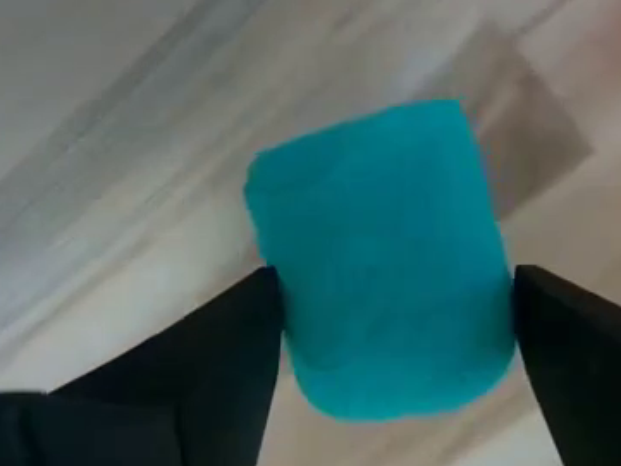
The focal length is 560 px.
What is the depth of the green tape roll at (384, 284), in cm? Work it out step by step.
Real size ≈ 5.7 cm
Opposite edges: (348, 122), (427, 416)
Apparent size = √((427 − 348)² + (416 − 122)²) = 304 px
Depth = focal length × real size / apparent size = 560 × 5.7 / 304 = 10.5 cm
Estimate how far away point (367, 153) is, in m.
0.103
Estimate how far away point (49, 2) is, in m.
0.141
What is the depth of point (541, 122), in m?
0.133
